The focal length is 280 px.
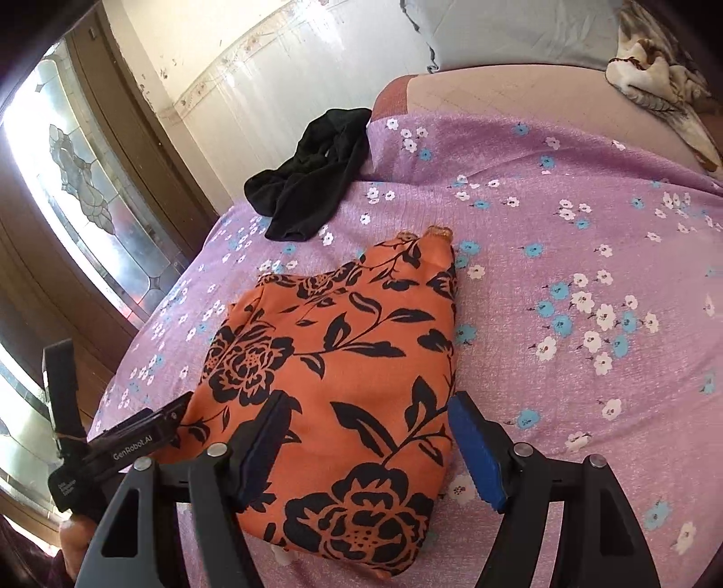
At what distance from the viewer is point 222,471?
6.4 cm

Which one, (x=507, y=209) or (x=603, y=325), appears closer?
(x=603, y=325)

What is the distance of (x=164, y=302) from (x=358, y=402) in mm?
633

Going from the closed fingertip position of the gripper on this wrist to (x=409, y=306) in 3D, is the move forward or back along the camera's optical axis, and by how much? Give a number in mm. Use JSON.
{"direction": "forward", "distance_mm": 76}

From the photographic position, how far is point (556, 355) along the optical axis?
0.578 feet

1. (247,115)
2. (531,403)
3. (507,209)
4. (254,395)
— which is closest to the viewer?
(531,403)

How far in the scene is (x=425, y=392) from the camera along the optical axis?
0.529ft

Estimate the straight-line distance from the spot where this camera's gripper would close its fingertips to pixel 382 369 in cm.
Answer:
4.6

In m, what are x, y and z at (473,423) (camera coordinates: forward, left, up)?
(0.087, -0.037, -0.036)

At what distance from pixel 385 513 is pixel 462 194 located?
391 mm

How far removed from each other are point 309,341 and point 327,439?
0.081m

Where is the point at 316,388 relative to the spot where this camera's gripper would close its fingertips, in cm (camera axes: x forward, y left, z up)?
(4.2, 3.3, -0.8)

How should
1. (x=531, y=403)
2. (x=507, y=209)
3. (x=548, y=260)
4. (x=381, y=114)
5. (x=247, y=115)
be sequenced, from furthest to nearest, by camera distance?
(x=247, y=115)
(x=381, y=114)
(x=507, y=209)
(x=548, y=260)
(x=531, y=403)

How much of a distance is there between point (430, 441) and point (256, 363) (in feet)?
0.462

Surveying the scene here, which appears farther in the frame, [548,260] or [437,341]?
[548,260]

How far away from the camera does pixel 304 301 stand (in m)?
0.283

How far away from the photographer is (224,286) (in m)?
0.445

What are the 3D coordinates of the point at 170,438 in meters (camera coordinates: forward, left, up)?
(0.143, 0.135, -0.081)

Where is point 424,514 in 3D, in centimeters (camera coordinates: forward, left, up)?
(11.6, -3.0, -10.1)

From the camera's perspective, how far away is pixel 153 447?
0.430ft

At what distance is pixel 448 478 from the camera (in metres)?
0.148

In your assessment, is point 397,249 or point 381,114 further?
point 381,114

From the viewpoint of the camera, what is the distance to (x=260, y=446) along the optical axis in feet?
0.260

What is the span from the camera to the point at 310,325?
218 mm

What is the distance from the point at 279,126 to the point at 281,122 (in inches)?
0.85

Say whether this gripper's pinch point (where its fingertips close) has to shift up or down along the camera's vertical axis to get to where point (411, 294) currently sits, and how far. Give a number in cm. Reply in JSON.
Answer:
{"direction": "up", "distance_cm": 5.6}

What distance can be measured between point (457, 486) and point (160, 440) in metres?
0.197
